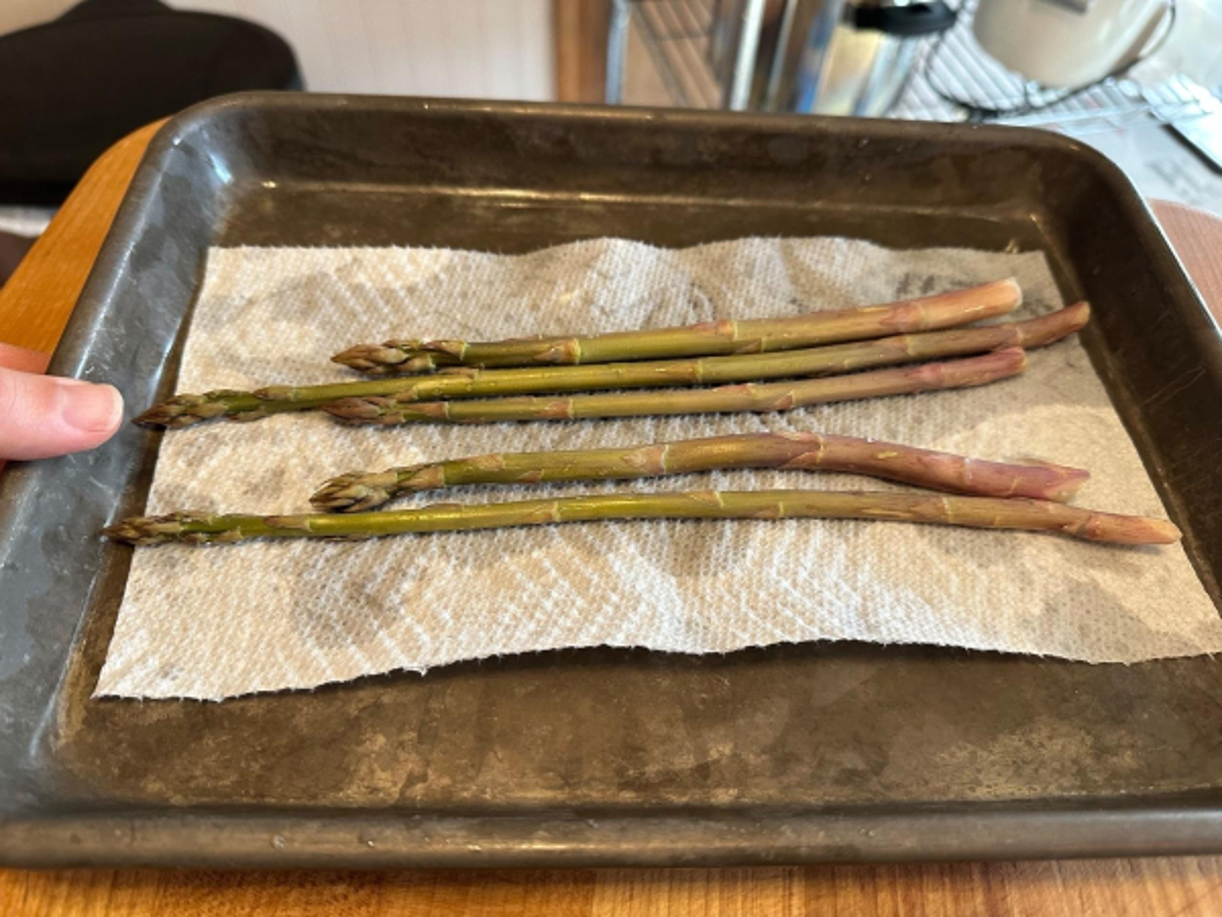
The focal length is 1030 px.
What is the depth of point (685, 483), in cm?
27.3
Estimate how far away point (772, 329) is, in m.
0.289
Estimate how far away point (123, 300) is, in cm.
27.3
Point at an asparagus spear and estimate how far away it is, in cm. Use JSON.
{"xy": [656, 508], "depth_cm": 26.1}
